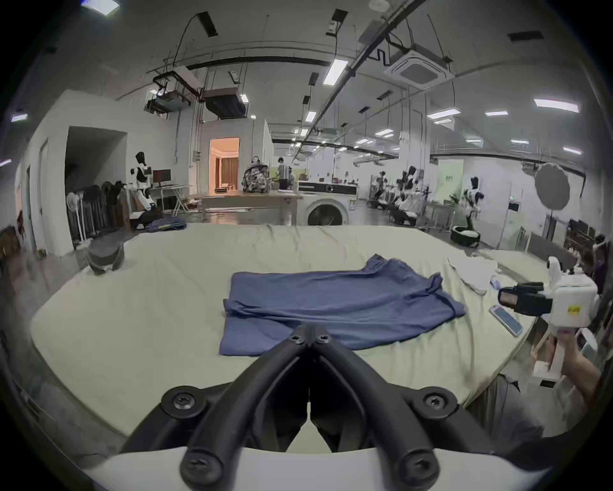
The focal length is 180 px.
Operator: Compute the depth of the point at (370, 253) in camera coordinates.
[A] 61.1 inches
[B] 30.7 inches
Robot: [B]
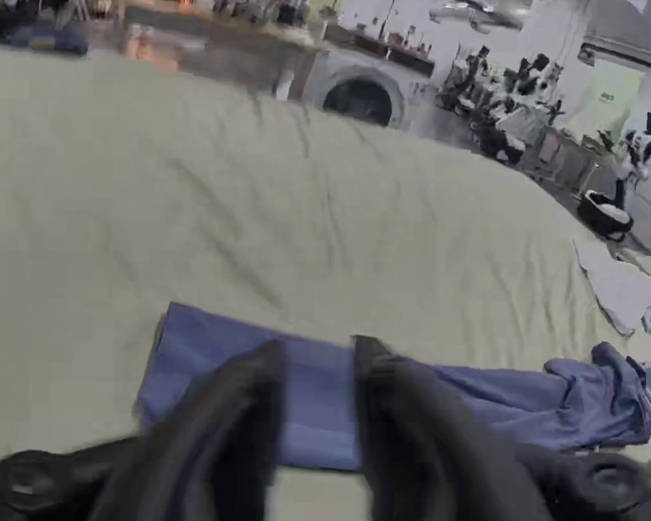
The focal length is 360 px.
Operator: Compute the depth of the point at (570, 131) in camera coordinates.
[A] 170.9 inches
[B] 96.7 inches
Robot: [A]
